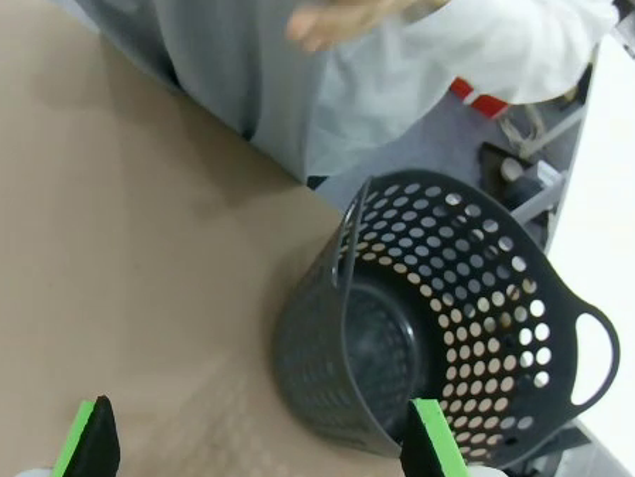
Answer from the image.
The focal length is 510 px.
How far from the point at (222, 95) is the point at (119, 370), in centimeters? Leave out the unit.
31
Between the point at (282, 280) and the point at (119, 370), which is at greater depth?
point at (282, 280)
Which is at less depth: the point at (584, 125) or the point at (222, 95)?
point at (222, 95)
What distance separates the point at (65, 60) from the camera, in centimeters? Leave out the unit.
54
is the point at (111, 357) further away than 100 centimeters from cam
True or false?
false
Looking at this photo, what's the depth of the point at (348, 106), in centimeters? Leave out the unit.
57
Tell me how far it is between the point at (584, 125) and the point at (65, 60). Answer in centimeters. Leave out the unit.
98
What is the Euclidean distance between the point at (282, 280) and the point at (348, 106), in centimeters? Leave out the unit.
21
